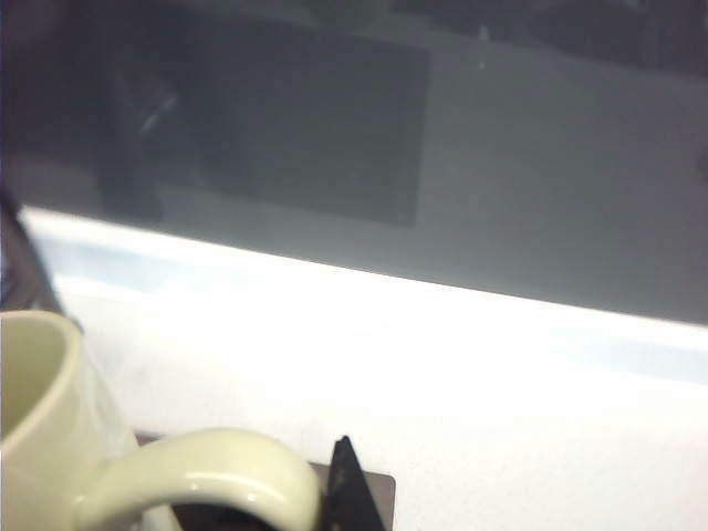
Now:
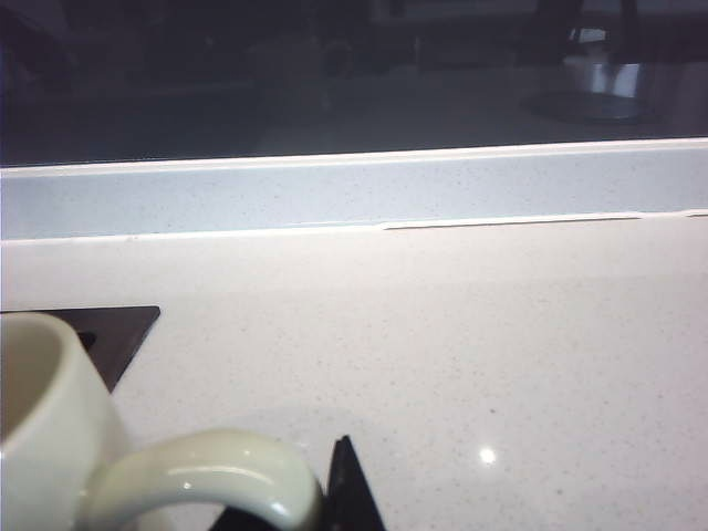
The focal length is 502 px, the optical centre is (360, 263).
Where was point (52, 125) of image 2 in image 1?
[275, 220]
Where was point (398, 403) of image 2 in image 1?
out of view
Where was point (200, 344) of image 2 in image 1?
out of view
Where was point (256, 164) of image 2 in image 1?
[476, 304]
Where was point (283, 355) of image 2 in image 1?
out of view
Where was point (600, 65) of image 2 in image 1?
out of view
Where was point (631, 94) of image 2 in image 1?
out of view
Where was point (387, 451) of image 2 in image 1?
out of view
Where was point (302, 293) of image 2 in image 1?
[518, 482]
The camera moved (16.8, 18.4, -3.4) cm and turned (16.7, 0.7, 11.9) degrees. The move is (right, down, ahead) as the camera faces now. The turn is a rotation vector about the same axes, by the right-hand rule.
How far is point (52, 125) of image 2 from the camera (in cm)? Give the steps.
Match in image 1: (275, 220)
Lens distortion: small
Without the rotation = (275, 220) rotated by (-16.7, -0.7, -11.9) degrees = (275, 387)
Parallax in y = 387 - 125 = 262 px
Pixels from centre = 387 - 263 = 124 px
Depth = (focal length * move down - pixels from centre * move ahead) / parallax = (502 * 18.4 - 124 * (-3.4)) / 262 = (9236.8 - (-421.6)) / 262 = 9658.4 / 262 = 36.9 cm
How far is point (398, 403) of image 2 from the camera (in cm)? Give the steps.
Match in image 1: out of view, so can't triangulate
Depth by eye ~ 22.1 cm
